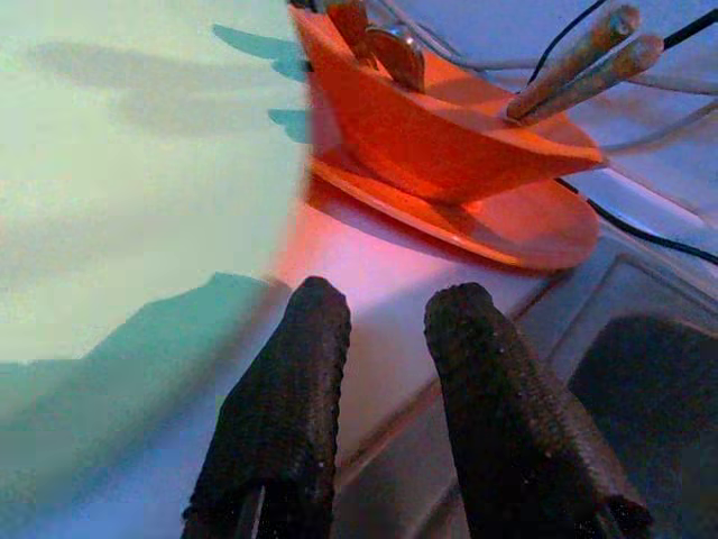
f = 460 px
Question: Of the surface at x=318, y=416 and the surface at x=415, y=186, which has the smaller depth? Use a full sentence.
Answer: Of the surface at x=318, y=416 and the surface at x=415, y=186, nearest the camera position is the surface at x=318, y=416.

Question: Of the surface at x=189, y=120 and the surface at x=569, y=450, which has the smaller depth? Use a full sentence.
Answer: Of the surface at x=189, y=120 and the surface at x=569, y=450, nearest the camera position is the surface at x=569, y=450.

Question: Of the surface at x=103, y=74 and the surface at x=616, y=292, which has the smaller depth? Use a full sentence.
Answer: Of the surface at x=103, y=74 and the surface at x=616, y=292, nearest the camera position is the surface at x=103, y=74.

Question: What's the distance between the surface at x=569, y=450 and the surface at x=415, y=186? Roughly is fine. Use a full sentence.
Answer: In the real scene, the surface at x=569, y=450 and the surface at x=415, y=186 are separated by 174 mm, point to point.

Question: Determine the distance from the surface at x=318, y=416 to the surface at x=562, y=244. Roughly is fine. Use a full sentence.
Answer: distance from the surface at x=318, y=416 to the surface at x=562, y=244 is roughly 230 mm

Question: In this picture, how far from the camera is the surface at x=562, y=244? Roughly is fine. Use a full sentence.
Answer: The distance between the lens and the surface at x=562, y=244 is 256 mm.

